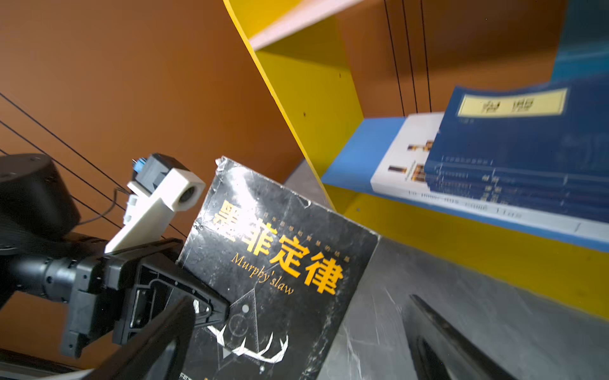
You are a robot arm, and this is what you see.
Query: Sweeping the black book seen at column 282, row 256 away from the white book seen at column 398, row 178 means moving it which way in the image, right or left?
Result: left
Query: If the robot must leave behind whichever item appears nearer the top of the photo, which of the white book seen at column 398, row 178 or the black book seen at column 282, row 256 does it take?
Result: the black book
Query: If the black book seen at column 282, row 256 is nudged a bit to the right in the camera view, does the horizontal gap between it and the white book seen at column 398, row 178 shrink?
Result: yes
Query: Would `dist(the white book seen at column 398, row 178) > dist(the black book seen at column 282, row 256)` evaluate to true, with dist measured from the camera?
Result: yes
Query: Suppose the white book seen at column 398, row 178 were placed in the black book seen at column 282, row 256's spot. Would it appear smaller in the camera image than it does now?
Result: no
